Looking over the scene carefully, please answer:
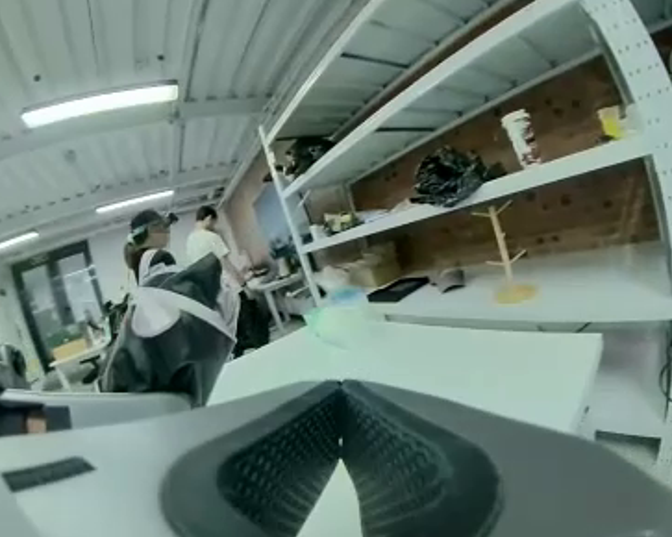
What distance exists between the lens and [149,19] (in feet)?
4.369

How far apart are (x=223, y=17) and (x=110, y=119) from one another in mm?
1469

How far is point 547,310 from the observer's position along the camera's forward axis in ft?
2.413

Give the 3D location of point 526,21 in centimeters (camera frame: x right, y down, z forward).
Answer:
(49.8, -64.3, 48.2)

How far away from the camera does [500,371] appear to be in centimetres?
35.8

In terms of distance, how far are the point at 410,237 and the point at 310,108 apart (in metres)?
1.121

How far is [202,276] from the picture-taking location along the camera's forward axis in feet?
0.569

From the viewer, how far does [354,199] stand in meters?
2.324

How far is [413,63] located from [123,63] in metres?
2.260

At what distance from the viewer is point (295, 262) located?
3.474 meters

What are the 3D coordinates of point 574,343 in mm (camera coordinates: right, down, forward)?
(346, 116, 327)

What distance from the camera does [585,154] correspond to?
519mm

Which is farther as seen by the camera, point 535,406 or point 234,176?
point 234,176

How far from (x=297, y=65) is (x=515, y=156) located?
1996 mm

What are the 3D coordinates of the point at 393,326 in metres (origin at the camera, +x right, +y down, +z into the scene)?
(0.140, 0.145, 0.674)

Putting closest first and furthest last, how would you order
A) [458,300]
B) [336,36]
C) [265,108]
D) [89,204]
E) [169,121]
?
[458,300] < [336,36] < [169,121] < [265,108] < [89,204]

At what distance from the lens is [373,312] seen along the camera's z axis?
1.508 m

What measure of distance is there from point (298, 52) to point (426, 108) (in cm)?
203.2

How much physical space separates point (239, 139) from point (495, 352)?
4.398m

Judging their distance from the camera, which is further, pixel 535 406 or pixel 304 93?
pixel 304 93

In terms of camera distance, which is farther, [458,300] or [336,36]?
[336,36]

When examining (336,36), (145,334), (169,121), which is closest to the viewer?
(145,334)

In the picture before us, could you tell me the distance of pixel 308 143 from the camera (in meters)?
1.748
